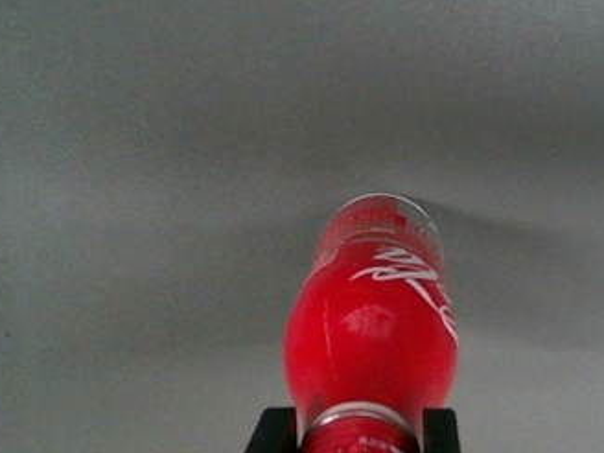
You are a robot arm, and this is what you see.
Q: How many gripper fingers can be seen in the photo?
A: There are two gripper fingers in view.
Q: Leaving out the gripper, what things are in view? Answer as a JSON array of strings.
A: ["red bottle with white lettering", "plain grey surface"]
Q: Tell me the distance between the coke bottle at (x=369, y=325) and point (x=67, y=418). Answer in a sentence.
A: The real-world distance between the coke bottle at (x=369, y=325) and point (x=67, y=418) is approximately 21.8 centimeters.
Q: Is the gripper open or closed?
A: Partly open, fingers apart
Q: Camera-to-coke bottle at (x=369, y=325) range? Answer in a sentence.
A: The coke bottle at (x=369, y=325) sits 17.9 centimeters from the camera.
